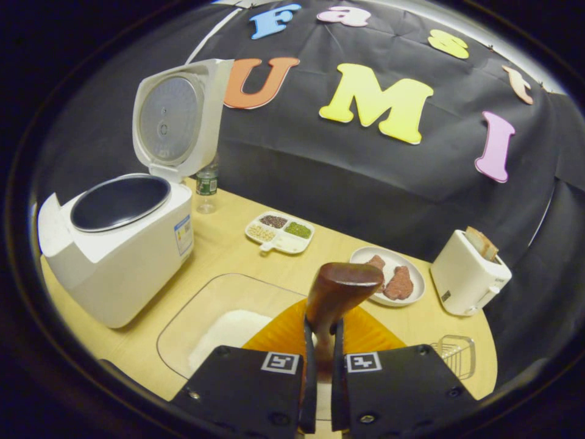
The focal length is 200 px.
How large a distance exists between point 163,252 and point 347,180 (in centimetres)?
57.7

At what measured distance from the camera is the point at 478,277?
0.794 feet

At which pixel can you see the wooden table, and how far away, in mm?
(220, 256), 389 mm

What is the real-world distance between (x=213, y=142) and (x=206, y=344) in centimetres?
33.4

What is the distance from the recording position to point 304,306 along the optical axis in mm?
125

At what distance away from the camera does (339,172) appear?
2.058 feet

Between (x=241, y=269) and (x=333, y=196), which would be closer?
(x=241, y=269)

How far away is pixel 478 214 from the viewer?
1.593 ft

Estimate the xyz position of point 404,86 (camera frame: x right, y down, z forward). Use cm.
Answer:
(37.1, -54.7, 44.8)

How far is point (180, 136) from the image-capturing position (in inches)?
10.10

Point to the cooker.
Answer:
(116, 250)

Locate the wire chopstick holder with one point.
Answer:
[456,355]

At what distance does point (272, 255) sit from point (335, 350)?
0.363m

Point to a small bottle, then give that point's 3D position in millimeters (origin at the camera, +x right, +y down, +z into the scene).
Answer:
[206, 186], at (-228, -97, 475)

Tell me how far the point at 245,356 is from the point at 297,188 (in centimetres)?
65.6

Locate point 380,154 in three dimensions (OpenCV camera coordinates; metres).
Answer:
(0.284, -0.248, 0.565)

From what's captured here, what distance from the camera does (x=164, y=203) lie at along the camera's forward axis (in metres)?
0.237

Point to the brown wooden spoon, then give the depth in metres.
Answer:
[343,288], 0.075 metres

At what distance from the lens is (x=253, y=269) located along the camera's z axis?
0.377 meters

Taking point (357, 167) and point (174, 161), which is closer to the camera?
point (174, 161)

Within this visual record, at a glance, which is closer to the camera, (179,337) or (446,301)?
(179,337)

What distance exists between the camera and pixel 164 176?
0.309 meters
